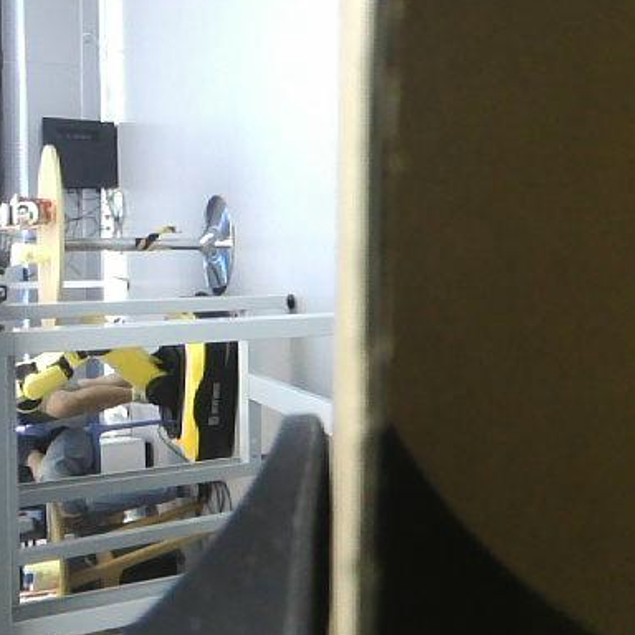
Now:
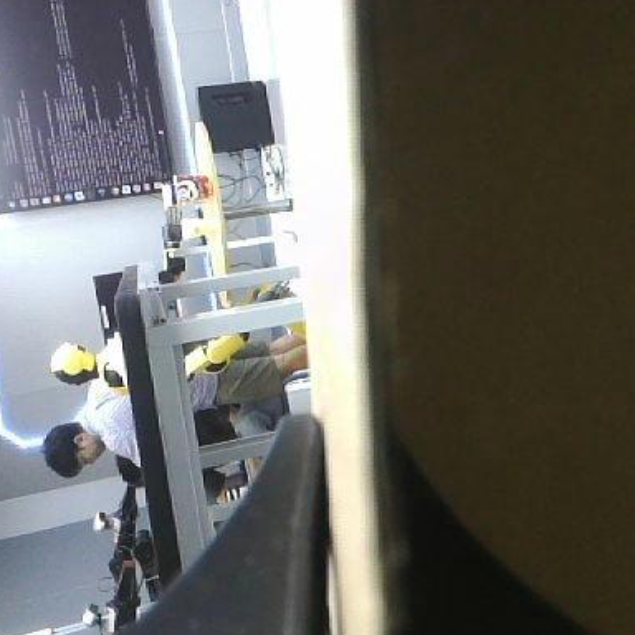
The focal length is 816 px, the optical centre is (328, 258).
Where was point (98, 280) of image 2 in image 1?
out of view
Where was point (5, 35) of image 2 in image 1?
out of view
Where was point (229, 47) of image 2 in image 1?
[81, 83]
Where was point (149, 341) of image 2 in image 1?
out of view
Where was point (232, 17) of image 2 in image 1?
[90, 54]
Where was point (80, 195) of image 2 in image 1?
out of view
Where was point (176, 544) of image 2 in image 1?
out of view
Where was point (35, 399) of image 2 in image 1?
out of view
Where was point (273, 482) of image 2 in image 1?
on the gripper
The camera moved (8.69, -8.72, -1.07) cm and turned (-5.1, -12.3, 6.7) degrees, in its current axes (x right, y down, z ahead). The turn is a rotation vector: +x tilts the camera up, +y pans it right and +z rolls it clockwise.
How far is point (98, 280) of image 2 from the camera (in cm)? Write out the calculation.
In image 1: out of view, so can't triangulate
Estimated depth ≈ 575.4 cm
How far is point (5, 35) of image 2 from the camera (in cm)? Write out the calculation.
In image 1: out of view, so can't triangulate
Estimated depth ≈ 556.2 cm
